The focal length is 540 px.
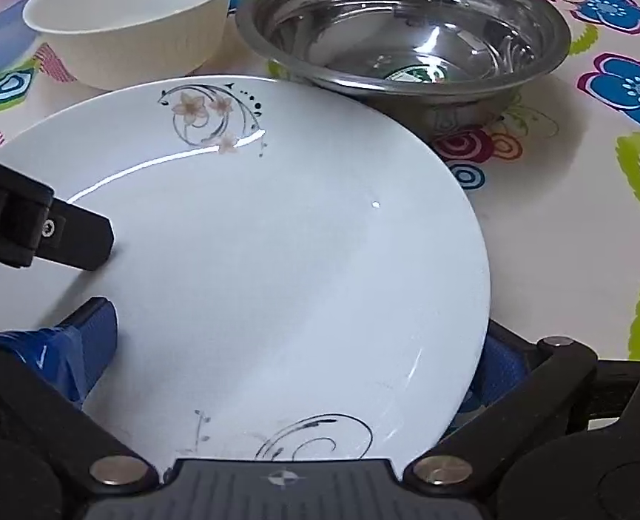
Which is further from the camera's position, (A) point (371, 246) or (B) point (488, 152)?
(B) point (488, 152)

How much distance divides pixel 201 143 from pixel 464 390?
0.146 m

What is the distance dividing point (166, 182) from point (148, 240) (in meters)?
0.027

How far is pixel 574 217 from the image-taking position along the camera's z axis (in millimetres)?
195

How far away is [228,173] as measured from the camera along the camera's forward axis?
20.6cm

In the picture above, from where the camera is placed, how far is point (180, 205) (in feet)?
0.662

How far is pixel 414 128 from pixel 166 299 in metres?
0.111

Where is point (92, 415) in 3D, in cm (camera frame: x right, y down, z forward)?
(-6.4, 4.7, 14.5)

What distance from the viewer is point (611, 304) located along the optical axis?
0.168 meters

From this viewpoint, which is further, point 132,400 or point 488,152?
point 488,152

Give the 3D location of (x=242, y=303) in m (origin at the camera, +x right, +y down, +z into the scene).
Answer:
(-0.024, 0.014, 0.173)

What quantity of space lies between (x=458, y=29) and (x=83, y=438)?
242 millimetres

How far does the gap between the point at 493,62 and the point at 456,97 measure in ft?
0.198

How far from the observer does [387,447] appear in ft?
0.379

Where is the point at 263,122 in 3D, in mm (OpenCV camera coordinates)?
(-22, -52, 206)

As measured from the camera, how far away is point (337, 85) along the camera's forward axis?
18.8 cm

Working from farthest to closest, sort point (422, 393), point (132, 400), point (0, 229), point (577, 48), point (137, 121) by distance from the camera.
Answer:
point (577, 48)
point (137, 121)
point (132, 400)
point (422, 393)
point (0, 229)

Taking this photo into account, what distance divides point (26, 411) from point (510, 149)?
0.682 feet

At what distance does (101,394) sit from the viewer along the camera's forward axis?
151mm

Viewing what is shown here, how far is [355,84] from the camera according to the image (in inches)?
7.28

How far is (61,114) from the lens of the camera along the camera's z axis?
0.193 meters

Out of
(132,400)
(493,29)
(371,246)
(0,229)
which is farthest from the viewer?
(493,29)

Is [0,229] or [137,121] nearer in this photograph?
[0,229]
